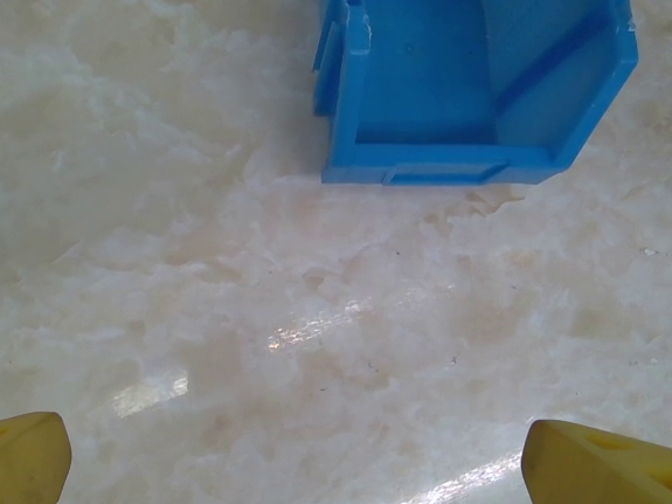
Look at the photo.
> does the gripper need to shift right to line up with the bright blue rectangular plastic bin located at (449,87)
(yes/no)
yes
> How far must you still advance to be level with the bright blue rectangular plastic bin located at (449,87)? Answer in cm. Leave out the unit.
31
